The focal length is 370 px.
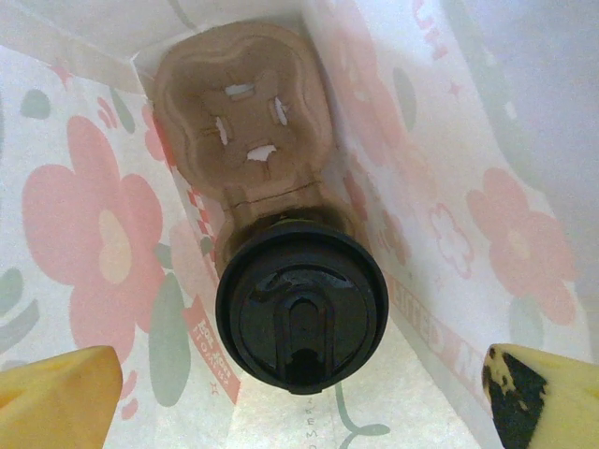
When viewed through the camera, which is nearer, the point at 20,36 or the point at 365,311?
the point at 20,36

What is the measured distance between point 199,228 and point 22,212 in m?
0.158

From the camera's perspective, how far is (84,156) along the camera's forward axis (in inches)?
5.74

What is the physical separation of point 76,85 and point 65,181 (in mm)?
52

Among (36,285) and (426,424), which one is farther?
(426,424)

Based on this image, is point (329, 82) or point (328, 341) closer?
point (328, 341)

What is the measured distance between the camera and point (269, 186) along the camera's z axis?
0.809 feet

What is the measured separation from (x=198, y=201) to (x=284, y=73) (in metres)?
0.109

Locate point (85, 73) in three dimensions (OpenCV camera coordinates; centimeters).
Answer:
(-9.5, -6.9, 16.5)

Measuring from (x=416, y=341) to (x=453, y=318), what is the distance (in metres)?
0.059

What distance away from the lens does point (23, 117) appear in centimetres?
11.5

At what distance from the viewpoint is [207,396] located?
192mm

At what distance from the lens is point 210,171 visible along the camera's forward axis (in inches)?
9.96

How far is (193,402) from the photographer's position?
0.177 metres

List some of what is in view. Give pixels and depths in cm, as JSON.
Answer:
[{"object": "brown pulp carrier", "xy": [245, 112], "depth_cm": 27.8}, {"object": "takeout coffee", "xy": [301, 319], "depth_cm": 17.6}]

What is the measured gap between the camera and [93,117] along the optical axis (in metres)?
0.160

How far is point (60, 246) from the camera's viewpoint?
11.7cm

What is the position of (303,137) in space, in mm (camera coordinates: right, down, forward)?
(6, -61, 256)
